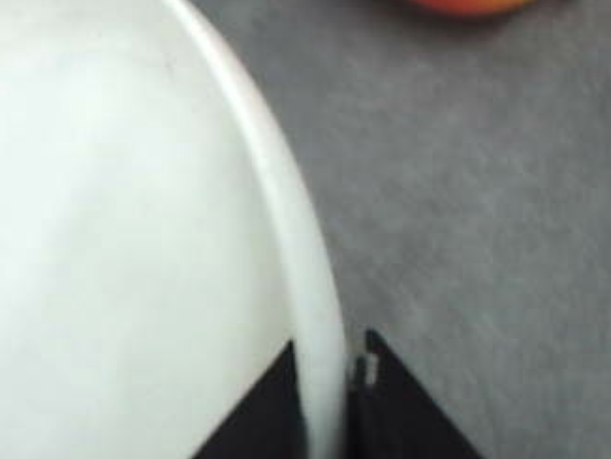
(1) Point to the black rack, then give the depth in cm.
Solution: Not found.
(2) Where in the image can you see the plate?
Solution: column 31, row 271
